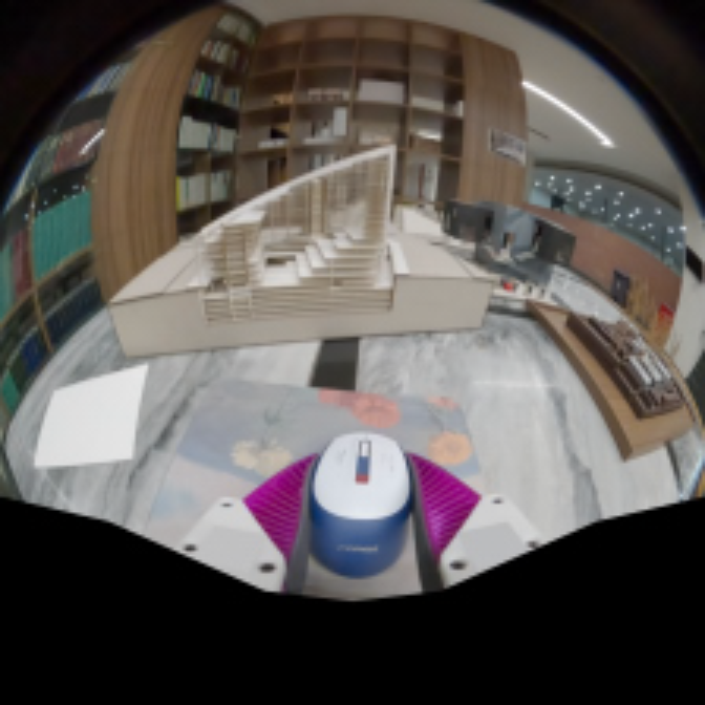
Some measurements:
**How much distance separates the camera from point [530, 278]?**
Approximately 57.6 cm

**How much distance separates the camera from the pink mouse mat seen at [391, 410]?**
Approximately 25.6 cm

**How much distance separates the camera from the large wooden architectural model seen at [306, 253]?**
Approximately 34.9 cm

